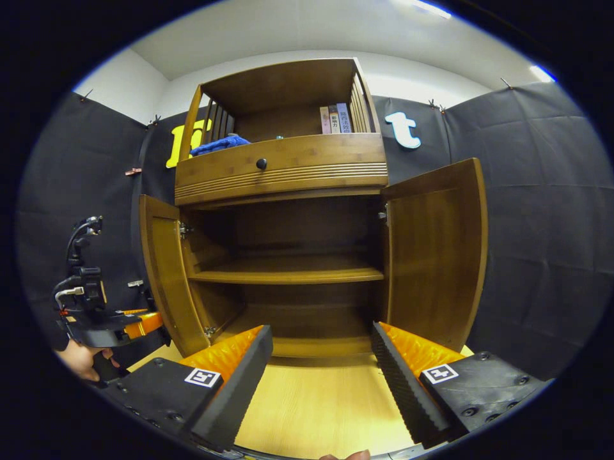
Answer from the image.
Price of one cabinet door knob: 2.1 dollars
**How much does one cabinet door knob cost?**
2.1 dollars

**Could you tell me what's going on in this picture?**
A wide fisheye view looks past two black and orange gripper jaws at a wooden piece of furniture standing in front of dark curtains, with a person's hand holding another device at the left.

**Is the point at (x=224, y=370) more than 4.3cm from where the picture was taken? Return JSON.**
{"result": true}

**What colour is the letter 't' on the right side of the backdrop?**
Light blue

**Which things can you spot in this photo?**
There is a wooden cabinet, a few books, a blue cloth-like item, two wall letters, dark curtains, a hand and some black and orange gripper parts.

